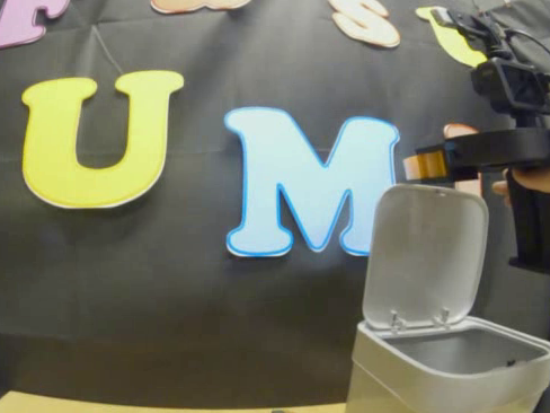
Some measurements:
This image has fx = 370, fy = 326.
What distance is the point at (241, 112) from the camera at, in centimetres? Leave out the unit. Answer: 74.8
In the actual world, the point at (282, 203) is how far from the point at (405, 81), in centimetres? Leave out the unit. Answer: 53.9
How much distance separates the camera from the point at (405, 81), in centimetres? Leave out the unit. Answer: 88.9
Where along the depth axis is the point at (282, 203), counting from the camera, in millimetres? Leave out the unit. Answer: 746
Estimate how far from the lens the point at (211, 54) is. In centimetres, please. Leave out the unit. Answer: 77.1
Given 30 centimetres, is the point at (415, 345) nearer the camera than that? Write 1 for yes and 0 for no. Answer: 0
